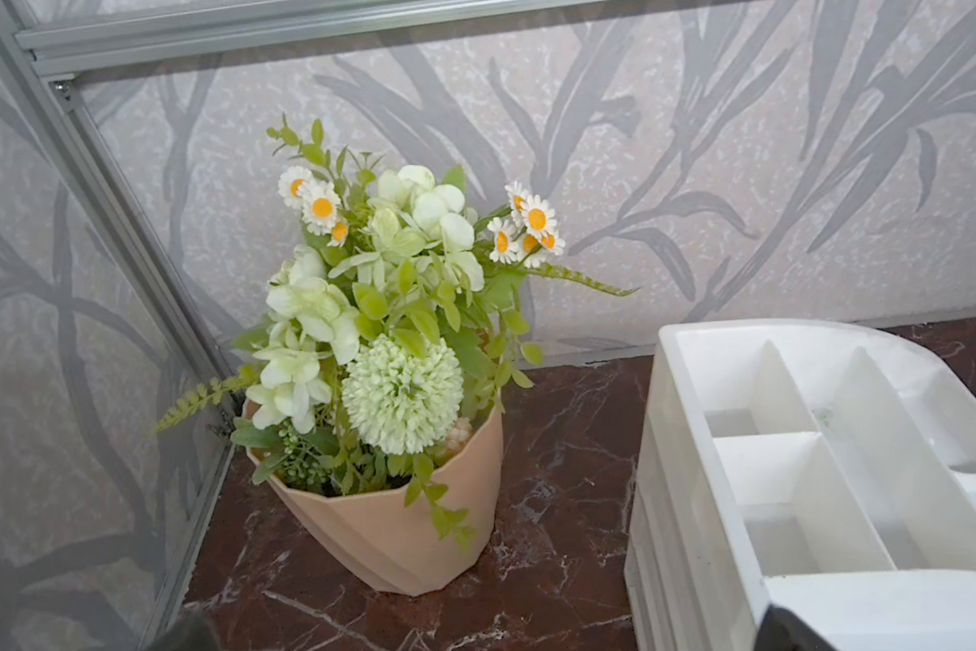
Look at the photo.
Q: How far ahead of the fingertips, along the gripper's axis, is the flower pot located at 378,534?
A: 8.3 in
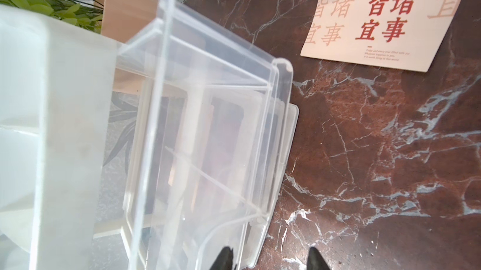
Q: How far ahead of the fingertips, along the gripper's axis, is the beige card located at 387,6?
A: 7.0 in
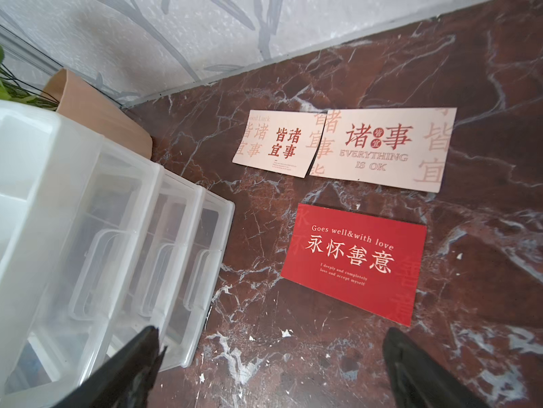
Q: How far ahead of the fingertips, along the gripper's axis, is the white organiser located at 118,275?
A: 5.1 in
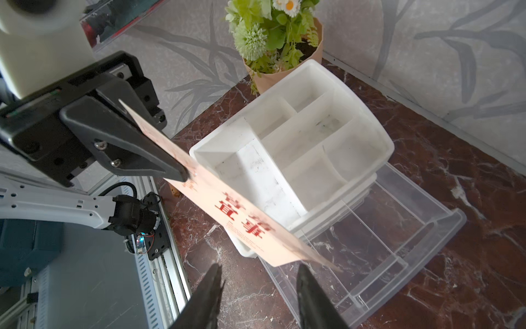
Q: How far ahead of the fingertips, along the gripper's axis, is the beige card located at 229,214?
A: 1.9 in
